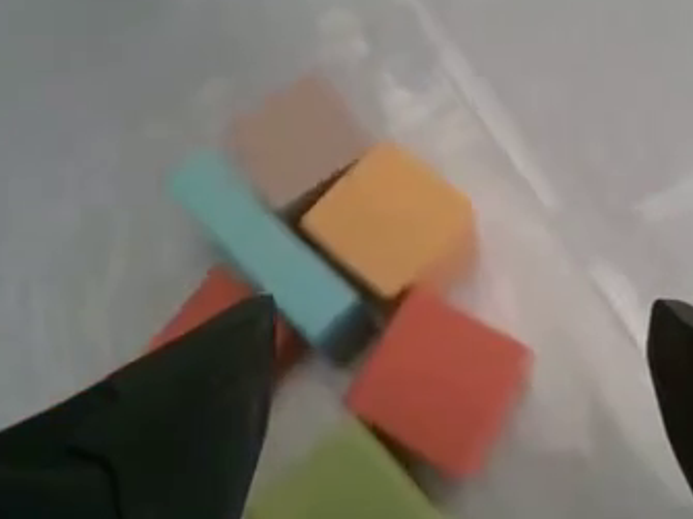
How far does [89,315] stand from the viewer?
206 millimetres

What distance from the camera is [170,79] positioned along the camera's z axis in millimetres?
228

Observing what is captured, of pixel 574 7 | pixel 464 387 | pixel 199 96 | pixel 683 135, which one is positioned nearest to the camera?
pixel 464 387

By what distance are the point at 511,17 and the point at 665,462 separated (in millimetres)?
135

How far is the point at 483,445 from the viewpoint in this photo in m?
0.145

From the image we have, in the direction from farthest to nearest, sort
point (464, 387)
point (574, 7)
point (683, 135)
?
point (574, 7) > point (683, 135) > point (464, 387)

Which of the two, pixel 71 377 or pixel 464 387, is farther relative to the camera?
pixel 71 377

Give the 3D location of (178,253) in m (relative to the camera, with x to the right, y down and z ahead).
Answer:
(-0.049, -0.002, 0.205)

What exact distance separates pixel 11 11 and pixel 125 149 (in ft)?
0.285

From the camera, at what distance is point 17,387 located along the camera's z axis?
204mm

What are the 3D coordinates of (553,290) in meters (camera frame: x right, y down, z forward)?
(0.055, 0.008, 0.174)

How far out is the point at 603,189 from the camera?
0.179 m

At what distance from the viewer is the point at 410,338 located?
0.499 ft

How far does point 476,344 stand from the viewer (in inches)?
5.87

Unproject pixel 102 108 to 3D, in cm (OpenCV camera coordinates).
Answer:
(-8.2, -5.1, 23.1)

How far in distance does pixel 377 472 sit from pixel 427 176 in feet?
0.219

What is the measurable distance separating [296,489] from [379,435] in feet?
0.068

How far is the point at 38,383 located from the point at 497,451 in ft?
0.432

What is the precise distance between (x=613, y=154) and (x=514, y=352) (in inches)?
2.80

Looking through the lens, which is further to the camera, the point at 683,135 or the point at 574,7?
the point at 574,7

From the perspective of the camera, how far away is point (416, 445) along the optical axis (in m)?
0.146

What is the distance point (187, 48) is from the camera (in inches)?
9.07

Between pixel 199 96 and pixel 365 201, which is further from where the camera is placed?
pixel 199 96
